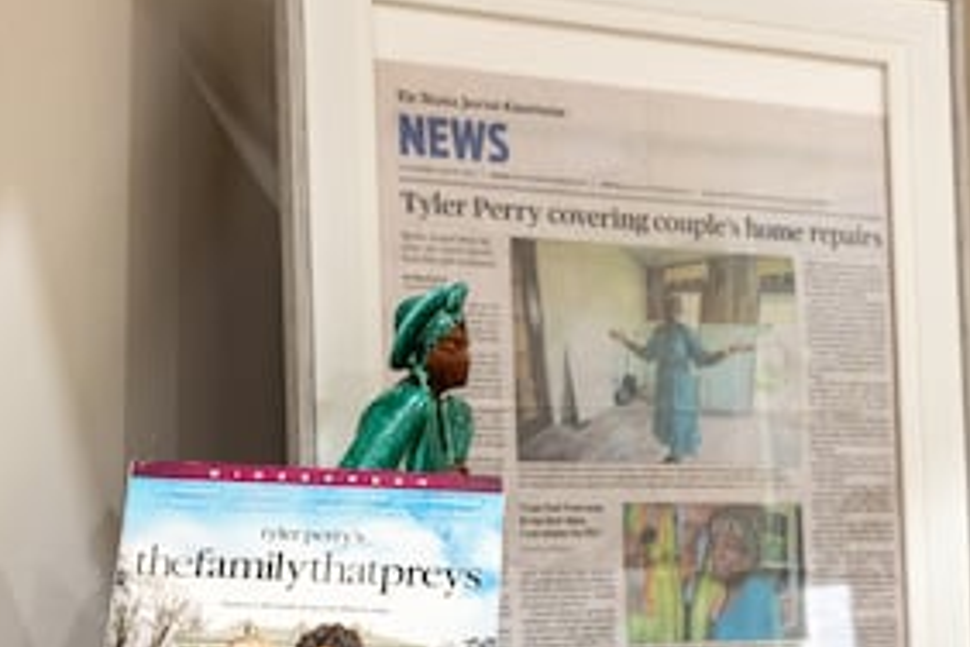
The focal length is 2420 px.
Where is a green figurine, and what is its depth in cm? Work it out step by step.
Pixel: (421, 394)
Endpoints: (400, 469), (452, 283)
Apparent span = √((452 − 400)² + (469 − 283)²) = 193 px
True span ≈ 8.6 cm
Depth = focal length × true span ÷ apparent span = 2420 × 8.6 ÷ 193 = 107.8 cm
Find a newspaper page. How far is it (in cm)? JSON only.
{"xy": [665, 383], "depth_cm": 122.2}
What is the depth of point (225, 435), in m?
1.31
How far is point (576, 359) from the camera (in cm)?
120.3
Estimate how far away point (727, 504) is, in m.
1.22
